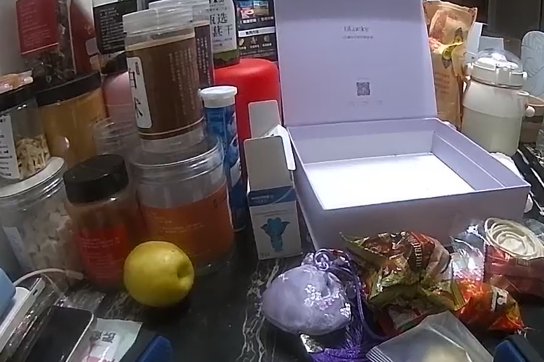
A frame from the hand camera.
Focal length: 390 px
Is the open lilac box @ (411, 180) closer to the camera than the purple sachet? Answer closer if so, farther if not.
farther

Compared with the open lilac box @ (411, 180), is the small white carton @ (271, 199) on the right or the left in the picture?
left

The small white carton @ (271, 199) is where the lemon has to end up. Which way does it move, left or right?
right

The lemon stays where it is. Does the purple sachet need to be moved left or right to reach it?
left

